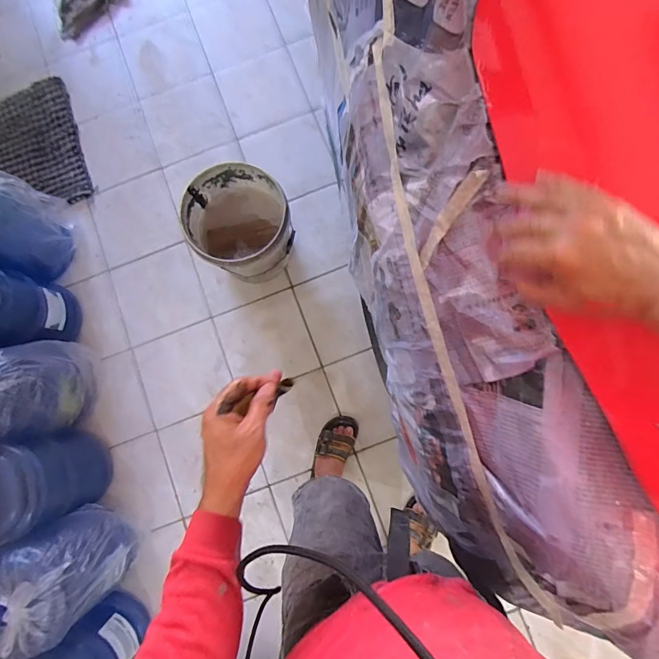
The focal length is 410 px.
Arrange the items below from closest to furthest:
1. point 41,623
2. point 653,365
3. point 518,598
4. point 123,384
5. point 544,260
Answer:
point 544,260, point 653,365, point 518,598, point 41,623, point 123,384

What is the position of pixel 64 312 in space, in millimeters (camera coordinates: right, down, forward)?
(-854, -55, 1319)

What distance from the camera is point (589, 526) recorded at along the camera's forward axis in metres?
0.404

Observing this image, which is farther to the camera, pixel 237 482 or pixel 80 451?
pixel 80 451

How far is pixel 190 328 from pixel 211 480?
41.60 inches

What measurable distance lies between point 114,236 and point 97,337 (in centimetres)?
37.0

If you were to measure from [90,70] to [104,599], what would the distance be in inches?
72.27

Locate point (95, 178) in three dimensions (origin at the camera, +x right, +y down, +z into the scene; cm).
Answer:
(-85.6, -55.4, 149.5)

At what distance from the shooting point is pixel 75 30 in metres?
1.604

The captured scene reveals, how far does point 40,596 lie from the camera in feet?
3.075

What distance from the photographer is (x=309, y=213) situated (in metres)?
1.434

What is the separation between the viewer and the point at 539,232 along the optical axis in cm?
36.0

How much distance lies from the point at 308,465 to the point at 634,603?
3.328 feet

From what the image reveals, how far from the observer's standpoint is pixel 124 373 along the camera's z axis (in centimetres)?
137.2

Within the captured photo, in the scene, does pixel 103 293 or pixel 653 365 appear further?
pixel 103 293

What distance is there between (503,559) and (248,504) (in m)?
0.936

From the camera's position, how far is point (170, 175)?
147.1 cm

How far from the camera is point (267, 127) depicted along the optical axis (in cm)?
150.8

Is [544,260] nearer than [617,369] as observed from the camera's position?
Yes

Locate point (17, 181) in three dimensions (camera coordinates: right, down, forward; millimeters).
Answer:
(-958, -453, 1254)

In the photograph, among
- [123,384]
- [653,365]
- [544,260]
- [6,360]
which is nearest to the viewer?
[544,260]

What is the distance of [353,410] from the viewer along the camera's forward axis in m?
1.354

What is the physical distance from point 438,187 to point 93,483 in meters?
1.260
